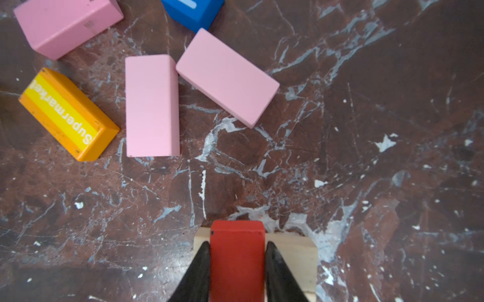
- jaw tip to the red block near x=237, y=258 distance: 9 millimetres
